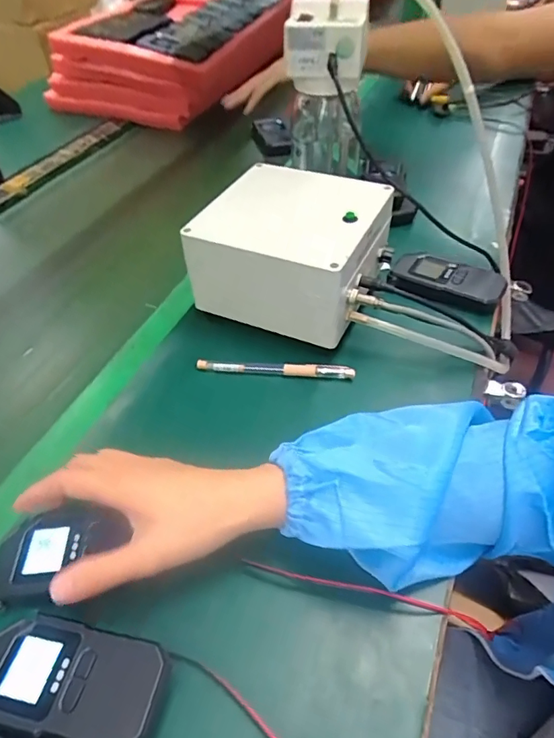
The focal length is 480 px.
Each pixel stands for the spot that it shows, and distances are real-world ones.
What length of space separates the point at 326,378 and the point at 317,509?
0.574 ft

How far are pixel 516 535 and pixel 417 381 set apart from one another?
0.559 ft

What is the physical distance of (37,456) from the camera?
0.411 metres

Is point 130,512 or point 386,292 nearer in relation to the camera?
point 130,512

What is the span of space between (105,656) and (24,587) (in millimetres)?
78

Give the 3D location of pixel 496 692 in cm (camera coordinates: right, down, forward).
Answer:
(19.7, 29.0, 43.3)

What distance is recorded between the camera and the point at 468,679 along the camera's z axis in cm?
44.4

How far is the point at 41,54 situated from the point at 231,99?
2.101 feet

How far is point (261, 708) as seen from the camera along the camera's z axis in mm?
316

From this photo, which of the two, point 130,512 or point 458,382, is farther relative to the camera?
point 458,382

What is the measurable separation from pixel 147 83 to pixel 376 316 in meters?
0.679

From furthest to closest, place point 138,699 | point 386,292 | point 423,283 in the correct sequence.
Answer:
point 423,283
point 386,292
point 138,699

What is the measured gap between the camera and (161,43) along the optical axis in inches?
32.68

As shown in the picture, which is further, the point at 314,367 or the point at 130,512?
the point at 314,367

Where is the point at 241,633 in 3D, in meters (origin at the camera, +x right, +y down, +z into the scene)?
(-0.025, 0.184, 0.336)

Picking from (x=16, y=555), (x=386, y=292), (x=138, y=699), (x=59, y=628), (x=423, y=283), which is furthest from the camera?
(x=423, y=283)

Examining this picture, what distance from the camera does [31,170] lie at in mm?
769

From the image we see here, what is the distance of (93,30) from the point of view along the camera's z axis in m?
0.830

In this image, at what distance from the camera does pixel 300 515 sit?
306mm

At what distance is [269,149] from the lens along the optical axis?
0.813m

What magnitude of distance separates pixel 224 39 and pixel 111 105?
9.95 inches

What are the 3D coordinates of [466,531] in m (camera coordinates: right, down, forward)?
(0.128, 0.109, 0.325)

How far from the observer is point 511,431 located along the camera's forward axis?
32.7 centimetres
